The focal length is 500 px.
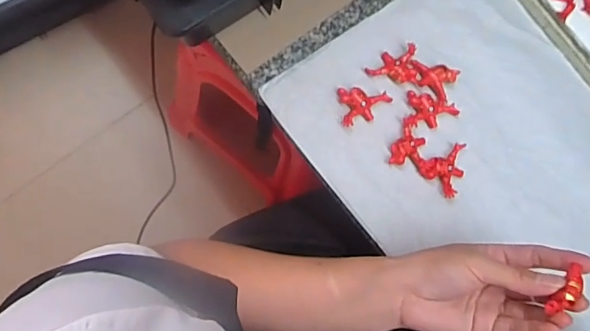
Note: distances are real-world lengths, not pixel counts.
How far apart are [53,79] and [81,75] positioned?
67 millimetres

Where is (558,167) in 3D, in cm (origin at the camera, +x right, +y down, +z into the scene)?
(23.6, 0.2, 44.9)

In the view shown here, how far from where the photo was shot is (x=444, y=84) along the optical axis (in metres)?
0.448

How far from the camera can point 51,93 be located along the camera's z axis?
1.209 metres

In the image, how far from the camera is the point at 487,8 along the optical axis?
0.469m

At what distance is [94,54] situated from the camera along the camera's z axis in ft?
3.867

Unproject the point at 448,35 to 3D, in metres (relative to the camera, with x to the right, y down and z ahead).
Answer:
(0.140, -0.119, 0.458)

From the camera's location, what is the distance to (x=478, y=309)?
0.357 metres

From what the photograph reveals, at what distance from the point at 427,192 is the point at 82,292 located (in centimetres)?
28.8

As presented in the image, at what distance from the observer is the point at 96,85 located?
3.977 ft

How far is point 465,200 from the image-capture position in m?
0.436

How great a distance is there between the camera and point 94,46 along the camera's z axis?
1170 millimetres

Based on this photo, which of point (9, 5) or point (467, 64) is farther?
point (9, 5)

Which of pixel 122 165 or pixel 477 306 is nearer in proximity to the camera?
pixel 477 306

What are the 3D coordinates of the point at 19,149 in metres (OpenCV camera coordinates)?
(-0.680, -0.039, 1.239)

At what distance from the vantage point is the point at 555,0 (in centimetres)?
45.8

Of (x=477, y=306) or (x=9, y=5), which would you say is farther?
(x=9, y=5)

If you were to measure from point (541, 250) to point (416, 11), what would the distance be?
0.236 m

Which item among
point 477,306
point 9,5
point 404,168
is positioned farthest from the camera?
point 9,5

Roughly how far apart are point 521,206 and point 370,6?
22.4 centimetres

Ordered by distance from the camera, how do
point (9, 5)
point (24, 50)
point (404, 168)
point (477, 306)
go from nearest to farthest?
point (477, 306), point (404, 168), point (9, 5), point (24, 50)

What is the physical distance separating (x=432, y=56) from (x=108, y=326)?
14.25 inches

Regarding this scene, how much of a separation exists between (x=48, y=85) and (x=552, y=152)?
1.128 metres
